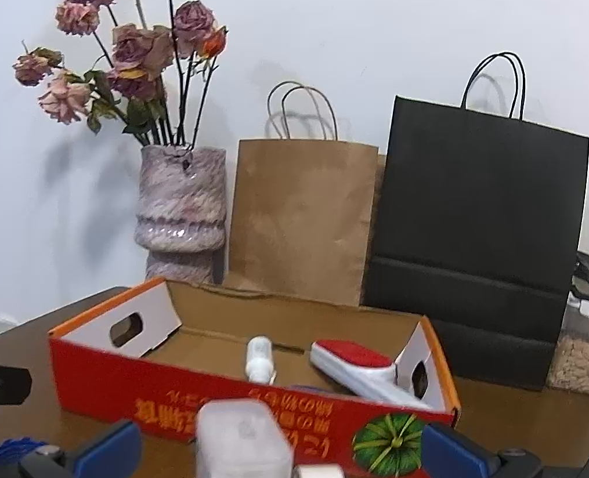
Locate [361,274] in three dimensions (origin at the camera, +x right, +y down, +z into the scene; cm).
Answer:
(8.7, 4.5, 55.7)

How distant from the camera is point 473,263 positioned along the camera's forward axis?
0.484 metres

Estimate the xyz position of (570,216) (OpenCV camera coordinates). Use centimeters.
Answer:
(32.9, -4.3, 44.2)

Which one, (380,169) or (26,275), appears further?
(26,275)

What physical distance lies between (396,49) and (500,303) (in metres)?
0.385

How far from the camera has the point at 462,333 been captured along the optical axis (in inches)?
19.22

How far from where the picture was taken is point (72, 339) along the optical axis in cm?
33.6

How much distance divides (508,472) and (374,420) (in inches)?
8.31

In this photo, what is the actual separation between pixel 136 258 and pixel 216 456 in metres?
0.613

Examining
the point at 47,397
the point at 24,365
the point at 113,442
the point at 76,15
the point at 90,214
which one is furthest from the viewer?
the point at 90,214

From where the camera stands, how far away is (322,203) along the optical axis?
0.571 metres

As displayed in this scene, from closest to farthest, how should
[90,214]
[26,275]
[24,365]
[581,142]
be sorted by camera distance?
1. [24,365]
2. [581,142]
3. [90,214]
4. [26,275]

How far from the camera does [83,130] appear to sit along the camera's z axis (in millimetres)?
743

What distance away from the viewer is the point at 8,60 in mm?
783

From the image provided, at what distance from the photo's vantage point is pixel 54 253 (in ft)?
2.611

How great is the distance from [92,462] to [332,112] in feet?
1.927

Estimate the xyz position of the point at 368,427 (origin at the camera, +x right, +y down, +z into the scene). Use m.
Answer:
(0.051, 0.127, 0.271)

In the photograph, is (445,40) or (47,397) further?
(445,40)

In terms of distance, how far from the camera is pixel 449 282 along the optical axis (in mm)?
492

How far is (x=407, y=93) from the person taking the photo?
1.933ft

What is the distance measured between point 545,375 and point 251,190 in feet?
1.549

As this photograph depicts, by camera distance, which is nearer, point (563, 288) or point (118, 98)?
point (563, 288)

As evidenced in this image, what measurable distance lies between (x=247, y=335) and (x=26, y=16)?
35.00 inches
